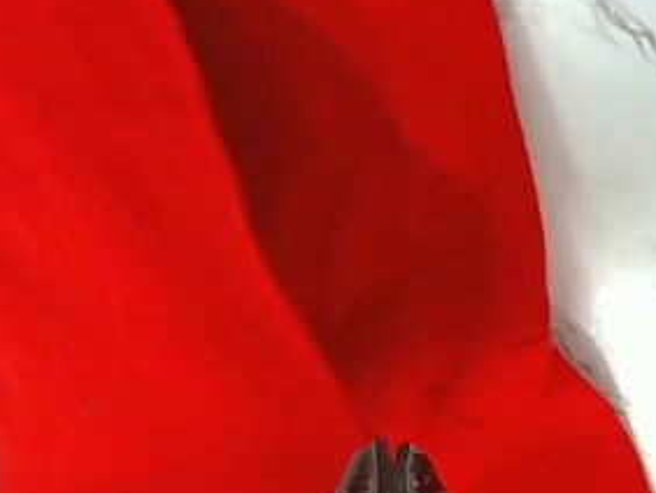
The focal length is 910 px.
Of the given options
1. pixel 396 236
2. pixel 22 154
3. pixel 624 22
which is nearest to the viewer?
pixel 624 22

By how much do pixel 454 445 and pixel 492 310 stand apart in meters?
0.035

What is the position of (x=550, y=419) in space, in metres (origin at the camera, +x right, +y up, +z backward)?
(0.049, -0.038, -0.196)

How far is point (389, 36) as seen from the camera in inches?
7.65

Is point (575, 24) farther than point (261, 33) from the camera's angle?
No

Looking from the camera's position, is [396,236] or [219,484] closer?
[396,236]

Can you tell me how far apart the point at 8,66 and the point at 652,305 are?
0.175 metres

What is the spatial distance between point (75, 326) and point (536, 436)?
13.1 centimetres

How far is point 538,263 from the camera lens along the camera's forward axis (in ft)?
0.624

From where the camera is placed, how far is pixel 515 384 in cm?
19.9

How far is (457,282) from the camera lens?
0.199 m

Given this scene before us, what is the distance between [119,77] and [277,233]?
57 mm

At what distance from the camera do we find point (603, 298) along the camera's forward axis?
18.6 centimetres

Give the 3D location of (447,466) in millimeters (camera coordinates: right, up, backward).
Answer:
(28, -52, -209)

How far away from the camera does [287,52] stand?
0.208 m

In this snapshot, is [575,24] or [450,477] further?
[450,477]

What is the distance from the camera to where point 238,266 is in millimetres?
228

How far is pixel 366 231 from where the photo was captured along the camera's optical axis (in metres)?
0.208

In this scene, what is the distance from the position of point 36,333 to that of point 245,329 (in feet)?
0.236

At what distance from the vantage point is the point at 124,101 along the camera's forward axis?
23.7 centimetres

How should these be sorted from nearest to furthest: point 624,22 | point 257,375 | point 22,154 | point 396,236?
point 624,22
point 396,236
point 257,375
point 22,154

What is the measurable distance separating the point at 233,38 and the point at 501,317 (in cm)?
8.8

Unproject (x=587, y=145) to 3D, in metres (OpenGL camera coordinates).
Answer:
(0.052, 0.020, -0.180)
